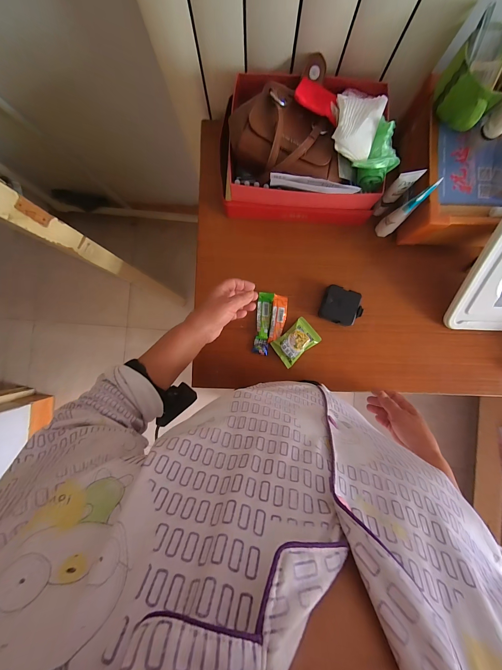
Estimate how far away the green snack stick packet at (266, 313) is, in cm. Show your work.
Endpoints: (266, 292), (260, 339)
True size ≈ 10.1 cm
Apparent size = √((266 − 260)² + (339 − 292)²) = 47 px
Focal length ≈ 260 px
Depth = focal length × true size / apparent size = 260 × 10.1 / 47 = 55.9 cm
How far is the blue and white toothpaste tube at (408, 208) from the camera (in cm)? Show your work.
Endpoints: (377, 236), (441, 178)
True size ≈ 16.5 cm
Apparent size = √((441 − 377)² + (236 − 178)²) = 86 px
Depth = focal length × true size / apparent size = 260 × 16.5 / 86 = 49.9 cm
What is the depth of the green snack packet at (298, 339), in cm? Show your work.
Endpoints: (278, 357), (313, 328)
True size ≈ 9.5 cm
Apparent size = √((313 − 278)² + (357 − 328)²) = 45 px
Depth = focal length × true size / apparent size = 260 × 9.5 / 45 = 54.9 cm
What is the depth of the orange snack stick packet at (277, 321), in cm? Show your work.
Endpoints: (276, 294), (270, 343)
True size ≈ 10.5 cm
Apparent size = √((276 − 270)² + (343 − 294)²) = 49 px
Depth = focal length × true size / apparent size = 260 × 10.5 / 49 = 55.7 cm
